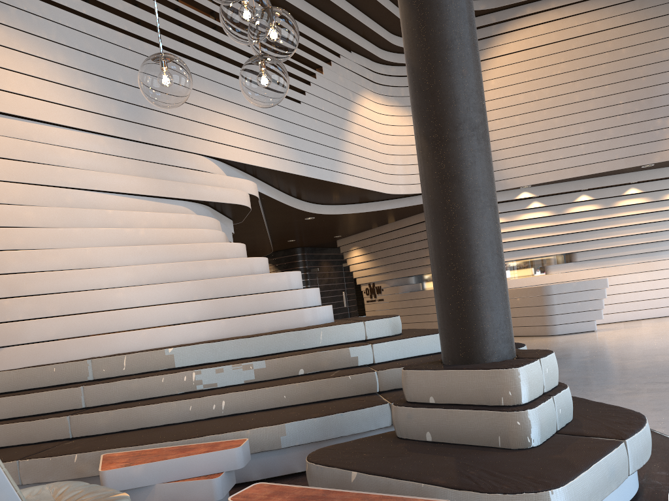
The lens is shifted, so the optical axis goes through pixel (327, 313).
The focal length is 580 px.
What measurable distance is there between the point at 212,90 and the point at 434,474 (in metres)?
5.55

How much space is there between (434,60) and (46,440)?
350 centimetres

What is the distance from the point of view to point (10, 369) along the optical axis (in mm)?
4289

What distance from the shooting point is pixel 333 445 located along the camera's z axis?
120 inches

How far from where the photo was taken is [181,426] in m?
4.00

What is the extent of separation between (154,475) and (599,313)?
29.7ft

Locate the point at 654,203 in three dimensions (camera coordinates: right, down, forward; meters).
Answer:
(5.98, -2.01, 10.55)

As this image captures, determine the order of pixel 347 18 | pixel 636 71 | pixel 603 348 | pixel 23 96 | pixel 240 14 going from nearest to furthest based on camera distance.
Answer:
1. pixel 240 14
2. pixel 23 96
3. pixel 603 348
4. pixel 347 18
5. pixel 636 71

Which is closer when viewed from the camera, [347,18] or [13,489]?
[13,489]

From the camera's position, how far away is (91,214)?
4.93 meters

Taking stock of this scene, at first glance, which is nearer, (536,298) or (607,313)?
(536,298)

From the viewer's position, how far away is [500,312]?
2.87 meters

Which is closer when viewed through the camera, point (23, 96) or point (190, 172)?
point (23, 96)

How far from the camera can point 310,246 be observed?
16.3 metres

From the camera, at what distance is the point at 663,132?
9.47 metres

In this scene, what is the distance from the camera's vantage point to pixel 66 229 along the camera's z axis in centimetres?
469

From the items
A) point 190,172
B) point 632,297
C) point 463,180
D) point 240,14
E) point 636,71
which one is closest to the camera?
point 240,14

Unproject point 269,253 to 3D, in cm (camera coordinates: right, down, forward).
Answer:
(-150, -152, 1478)

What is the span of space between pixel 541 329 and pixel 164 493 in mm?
8683

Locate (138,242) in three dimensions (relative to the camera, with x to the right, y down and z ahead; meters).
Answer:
(-1.69, -0.63, 5.14)

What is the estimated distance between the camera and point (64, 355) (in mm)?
4399

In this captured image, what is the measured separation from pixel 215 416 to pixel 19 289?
1786mm

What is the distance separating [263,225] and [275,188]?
1.25 meters
